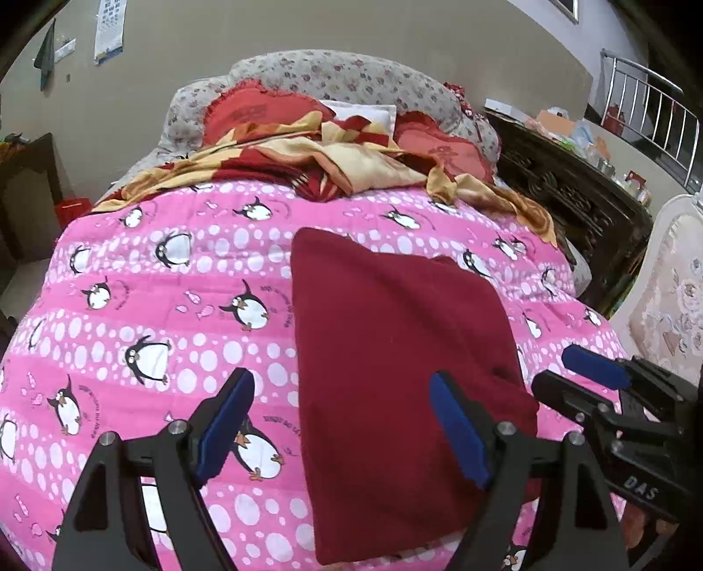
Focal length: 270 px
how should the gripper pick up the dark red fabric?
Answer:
pinch a fold gently and lift slowly
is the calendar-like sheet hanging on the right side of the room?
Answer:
no, it's on the left
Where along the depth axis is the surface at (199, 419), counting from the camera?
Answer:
7.4 cm
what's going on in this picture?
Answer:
black gripper arms with blue pads are held over a bed where a dark red cloth lies on a pink penguin-print cover, with cushions and a crumpled blanket at the far end.
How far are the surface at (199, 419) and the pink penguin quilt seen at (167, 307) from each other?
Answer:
21.5 cm
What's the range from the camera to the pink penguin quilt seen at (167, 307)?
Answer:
24.0 cm
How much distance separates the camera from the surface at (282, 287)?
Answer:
27.9 cm
